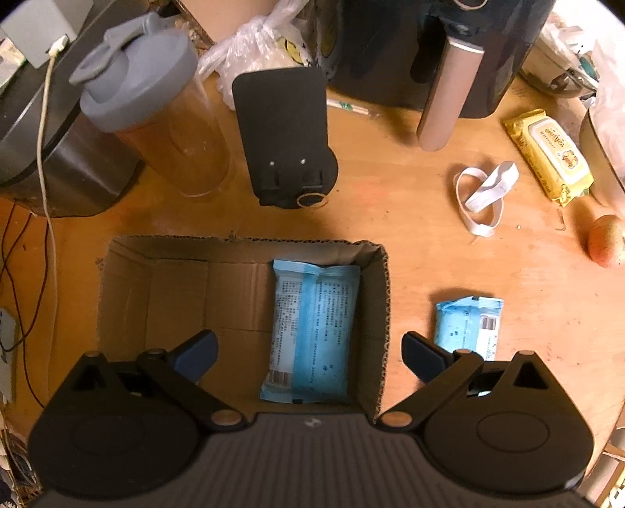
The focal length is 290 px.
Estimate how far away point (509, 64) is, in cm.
20.4
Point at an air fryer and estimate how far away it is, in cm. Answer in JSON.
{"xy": [449, 58], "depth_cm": 16.7}
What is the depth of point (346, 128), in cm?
30.7
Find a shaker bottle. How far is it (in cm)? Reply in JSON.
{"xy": [156, 117], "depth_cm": 15.6}
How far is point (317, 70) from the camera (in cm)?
16.4
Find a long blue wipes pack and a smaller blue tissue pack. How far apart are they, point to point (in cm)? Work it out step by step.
Long blue wipes pack: pixel (312, 328), depth ~ 23.5 cm
Smaller blue tissue pack: pixel (468, 324), depth ~ 24.3 cm
Difference across the image ~ 14.9 cm
Depth difference = 24.3 - 23.5 = 0.8 cm
Total distance = sqrt(difference across the image**2 + depth difference**2) = sqrt(14.9**2 + 0.8**2) = 14.9 cm
